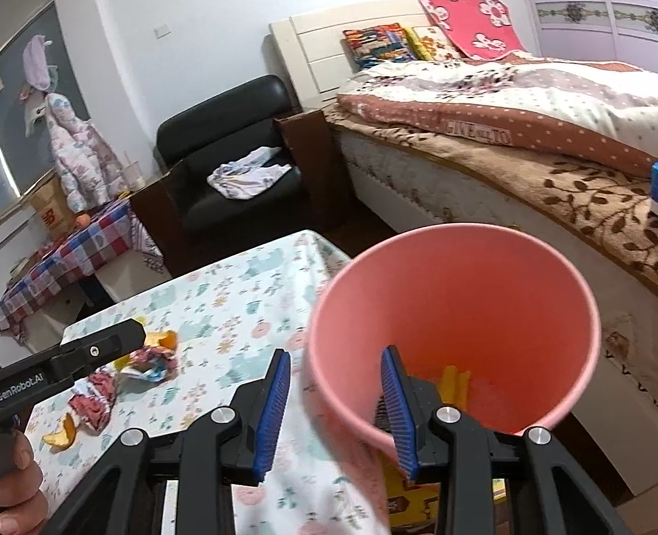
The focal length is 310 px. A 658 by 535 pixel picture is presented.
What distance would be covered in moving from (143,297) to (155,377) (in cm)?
19.9

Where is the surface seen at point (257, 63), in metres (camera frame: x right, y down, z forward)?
(-0.433, -1.220, 1.555)

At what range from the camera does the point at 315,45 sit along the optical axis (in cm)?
146.4

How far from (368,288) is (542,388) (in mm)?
200

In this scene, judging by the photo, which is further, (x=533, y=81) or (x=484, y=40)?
(x=484, y=40)

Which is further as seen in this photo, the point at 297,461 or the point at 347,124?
the point at 347,124

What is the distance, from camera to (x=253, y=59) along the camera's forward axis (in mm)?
1534

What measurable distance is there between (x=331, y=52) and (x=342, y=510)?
194.1cm

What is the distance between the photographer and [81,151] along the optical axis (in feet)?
3.90

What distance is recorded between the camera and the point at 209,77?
1.52 m

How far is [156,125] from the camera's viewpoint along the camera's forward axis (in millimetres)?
1555

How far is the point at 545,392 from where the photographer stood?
8.67 inches

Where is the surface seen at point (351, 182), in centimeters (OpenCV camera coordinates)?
(9.9, -37.3, 133.6)

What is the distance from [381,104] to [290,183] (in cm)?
50.6

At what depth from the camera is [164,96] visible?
4.889 feet

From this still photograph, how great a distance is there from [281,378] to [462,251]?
0.24 m

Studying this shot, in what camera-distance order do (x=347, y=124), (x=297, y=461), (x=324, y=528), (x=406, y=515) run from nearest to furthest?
1. (x=324, y=528)
2. (x=297, y=461)
3. (x=406, y=515)
4. (x=347, y=124)

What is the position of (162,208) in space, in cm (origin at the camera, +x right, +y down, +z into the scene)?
(-69.2, -24.9, 115.4)

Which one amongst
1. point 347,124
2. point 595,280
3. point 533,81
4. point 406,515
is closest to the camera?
point 406,515

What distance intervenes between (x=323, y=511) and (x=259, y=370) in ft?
0.47

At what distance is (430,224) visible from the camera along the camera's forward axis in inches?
30.97

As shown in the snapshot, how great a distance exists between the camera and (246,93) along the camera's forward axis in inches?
59.49
